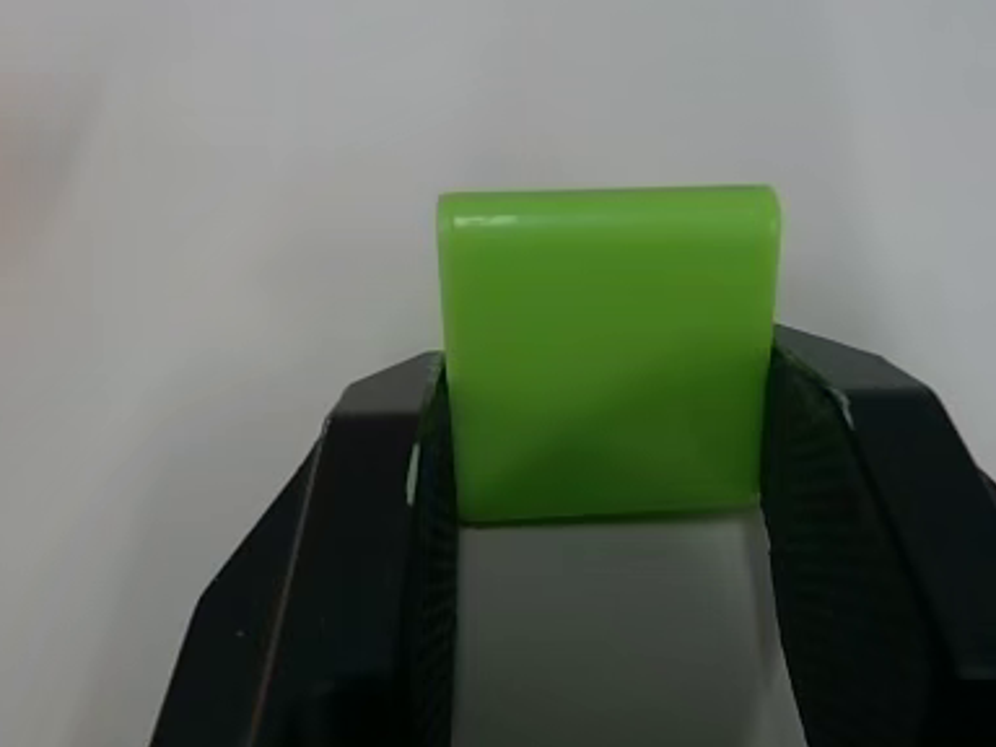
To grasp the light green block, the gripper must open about 28mm.
